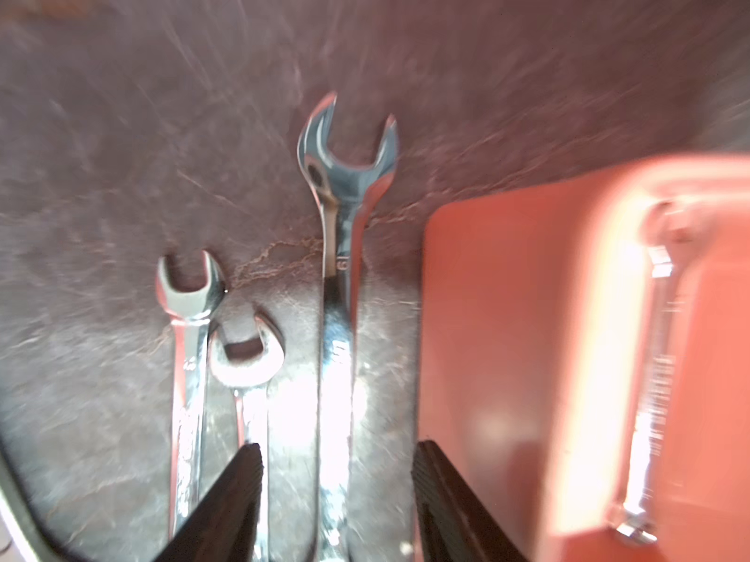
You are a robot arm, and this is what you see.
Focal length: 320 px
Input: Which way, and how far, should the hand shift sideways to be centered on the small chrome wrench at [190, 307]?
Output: 5.9 cm to the left, approximately.
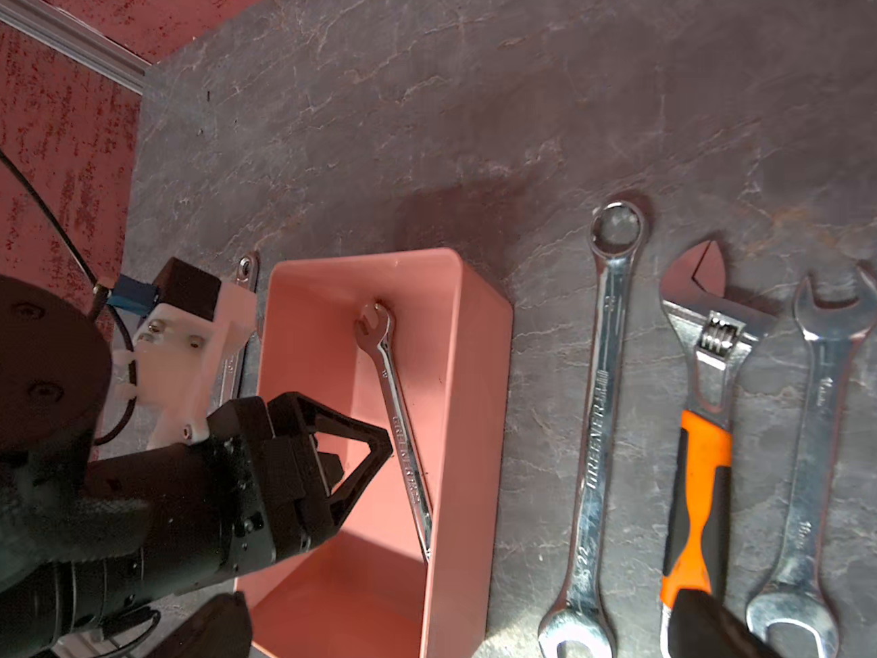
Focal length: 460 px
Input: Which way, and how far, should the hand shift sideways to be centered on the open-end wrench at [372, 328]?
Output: 6.6 cm to the left, approximately.
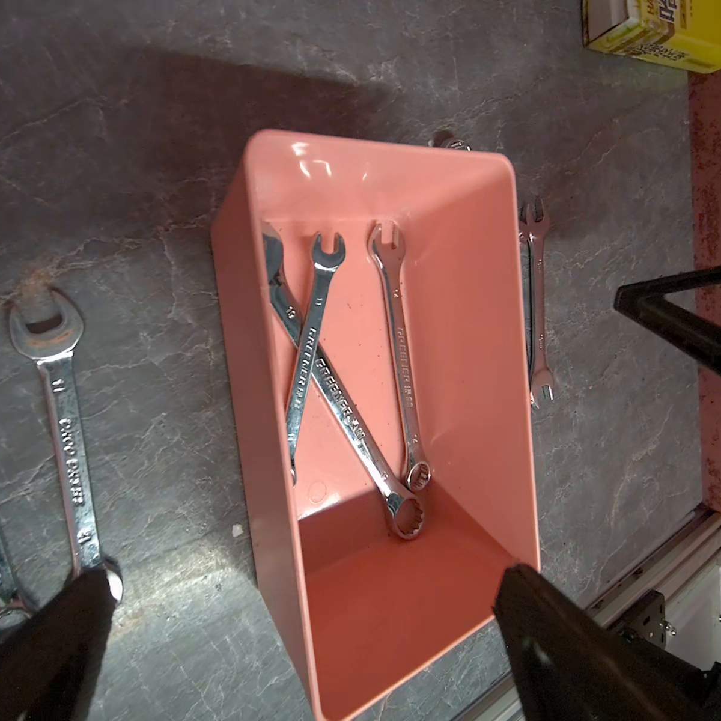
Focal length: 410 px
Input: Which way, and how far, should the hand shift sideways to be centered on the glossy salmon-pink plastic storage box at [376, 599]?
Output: 4.3 cm to the right, approximately.
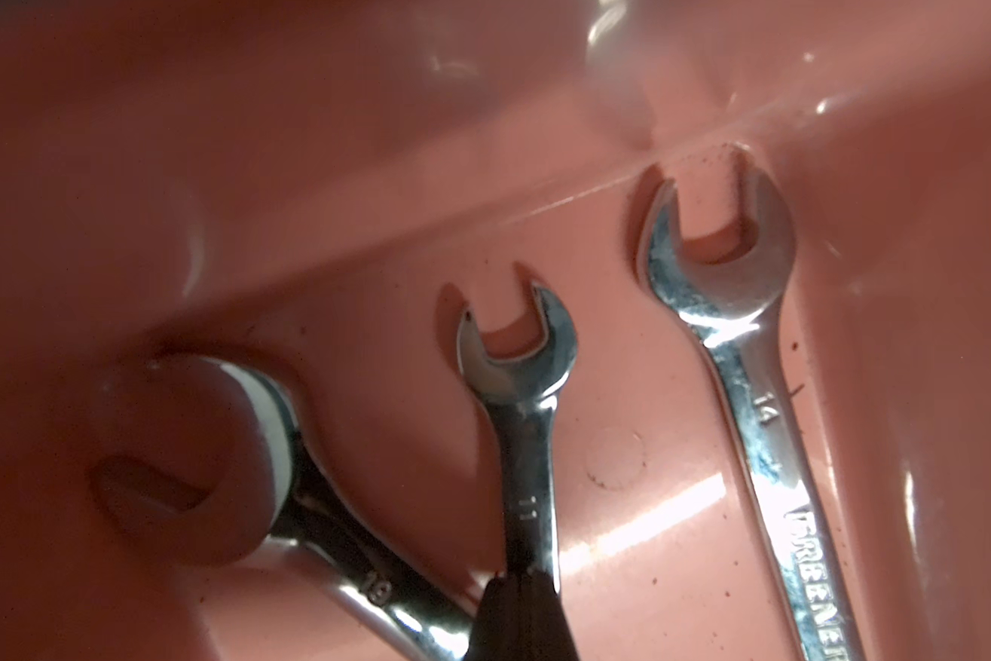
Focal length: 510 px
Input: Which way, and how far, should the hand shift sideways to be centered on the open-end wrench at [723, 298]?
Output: 3.8 cm to the right, approximately.
